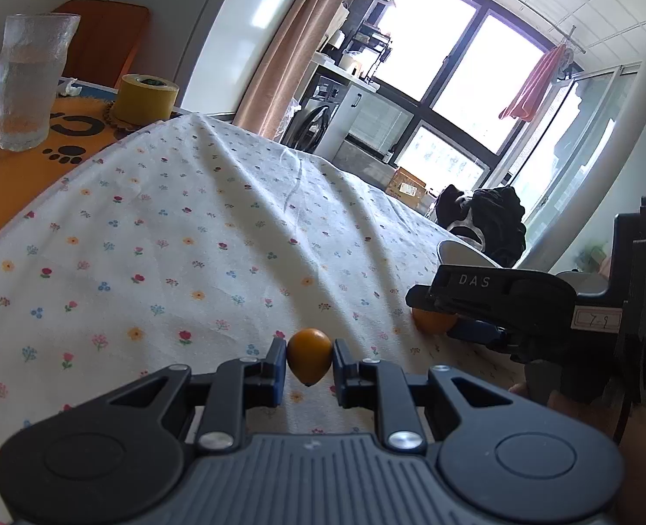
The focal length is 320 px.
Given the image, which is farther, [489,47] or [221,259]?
[489,47]

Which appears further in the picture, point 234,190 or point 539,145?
point 539,145

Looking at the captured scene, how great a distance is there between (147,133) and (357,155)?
2702 millimetres

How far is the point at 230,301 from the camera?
0.18 m

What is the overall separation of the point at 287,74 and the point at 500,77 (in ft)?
6.98

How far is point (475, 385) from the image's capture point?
81 millimetres

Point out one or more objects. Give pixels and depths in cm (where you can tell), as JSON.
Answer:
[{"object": "white ceramic bowl", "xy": [458, 252], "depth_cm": 38.0}, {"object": "round orange mandarin", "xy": [434, 321]}]

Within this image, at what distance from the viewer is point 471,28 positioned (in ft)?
6.61

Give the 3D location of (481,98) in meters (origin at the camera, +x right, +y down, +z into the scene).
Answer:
(1.371, -1.409, 2.268)

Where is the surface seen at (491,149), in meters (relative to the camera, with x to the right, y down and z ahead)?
(1.484, -0.995, 2.440)

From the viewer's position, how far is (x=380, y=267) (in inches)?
12.24

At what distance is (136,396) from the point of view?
0.07 meters

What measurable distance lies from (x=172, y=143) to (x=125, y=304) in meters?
0.22

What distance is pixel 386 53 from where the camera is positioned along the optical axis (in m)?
2.30

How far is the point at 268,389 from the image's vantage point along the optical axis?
3.68 inches

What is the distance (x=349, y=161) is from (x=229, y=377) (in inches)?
115.12

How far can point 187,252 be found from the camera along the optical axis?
198mm
